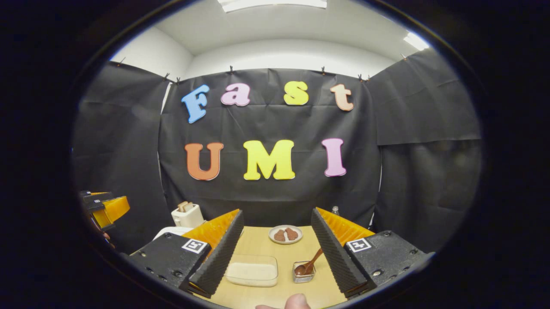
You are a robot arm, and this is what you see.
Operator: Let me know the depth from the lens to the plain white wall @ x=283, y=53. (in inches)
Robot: 45 inches
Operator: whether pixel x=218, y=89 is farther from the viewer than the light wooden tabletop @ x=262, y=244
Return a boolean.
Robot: true
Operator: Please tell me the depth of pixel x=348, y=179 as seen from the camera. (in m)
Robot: 0.94 metres
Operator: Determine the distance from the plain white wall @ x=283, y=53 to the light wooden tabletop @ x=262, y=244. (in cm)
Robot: 196 centimetres
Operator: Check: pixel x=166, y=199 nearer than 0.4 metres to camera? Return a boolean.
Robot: false
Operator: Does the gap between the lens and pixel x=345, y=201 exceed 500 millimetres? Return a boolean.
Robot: true
